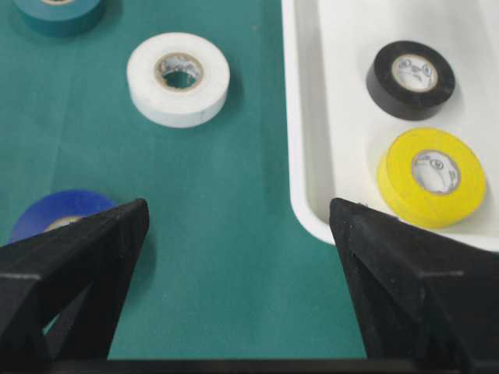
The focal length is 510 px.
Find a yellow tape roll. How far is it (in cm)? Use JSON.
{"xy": [432, 183], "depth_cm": 36.8}
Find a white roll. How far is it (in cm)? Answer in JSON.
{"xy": [172, 52], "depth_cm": 38.2}
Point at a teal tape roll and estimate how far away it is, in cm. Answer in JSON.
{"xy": [52, 17], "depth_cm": 38.4}
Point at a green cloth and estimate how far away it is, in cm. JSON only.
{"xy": [232, 280], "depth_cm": 32.8}
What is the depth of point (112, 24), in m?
0.409
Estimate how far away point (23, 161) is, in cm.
34.6
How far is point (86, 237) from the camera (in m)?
0.113
